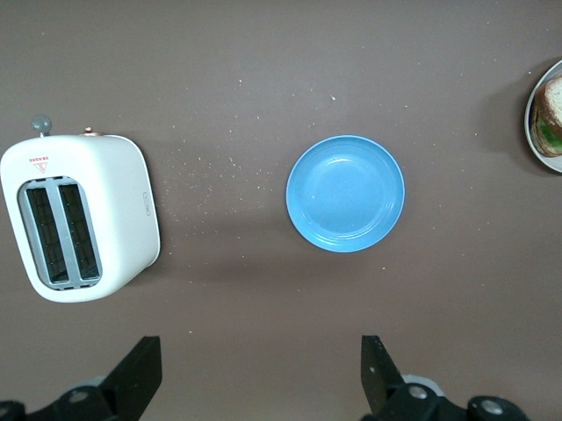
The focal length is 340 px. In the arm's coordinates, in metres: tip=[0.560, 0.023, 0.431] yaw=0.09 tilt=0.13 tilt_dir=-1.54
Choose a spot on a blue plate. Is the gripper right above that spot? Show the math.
Blue plate: pixel (346, 181)
Spot straight below the gripper: (279, 195)
Error right in the picture ≈ 0.114 m
Error up in the picture ≈ 0.023 m
Picture right, in the arm's axes = (cos(yaw), sin(yaw)) = (cos(0.09), sin(0.09)) = (0.996, 0.090)
Picture up, in the arm's axes = (-sin(yaw), cos(yaw)) = (-0.090, 0.996)
Move = error right × picture right + error up × picture up = 0.114 × (0.996, 0.090) + 0.023 × (-0.090, 0.996) = (0.111, 0.033) m
Target = tip + move = (0.560, 0.023) + (0.111, 0.033) = (0.671, 0.056) m
Length of the move = √(0.111² + 0.033²) = 0.116 m
Lined up (within 0.02 m)? 0.116 ≥ 0.02, so no
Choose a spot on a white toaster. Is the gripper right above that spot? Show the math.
White toaster: pixel (79, 193)
Spot straight below the gripper: (279, 195)
Error right in the picture ≈ -0.251 m
Error up in the picture ≈ 0.034 m
Picture right, in the arm's axes = (cos(yaw), sin(yaw)) = (cos(0.09), sin(0.09)) = (0.996, 0.090)
Picture up, in the arm's axes = (-sin(yaw), cos(yaw)) = (-0.090, 0.996)
Move = error right × picture right + error up × picture up = -0.251 × (0.996, 0.090) + 0.034 × (-0.090, 0.996) = (-0.253, 0.011) m
Target = tip + move = (0.560, 0.023) + (-0.253, 0.011) = (0.307, 0.034) m
Length of the move = √((-0.253)² + 0.011²) = 0.253 m
Lined up (within 0.02 m)? 0.253 ≥ 0.02, so no
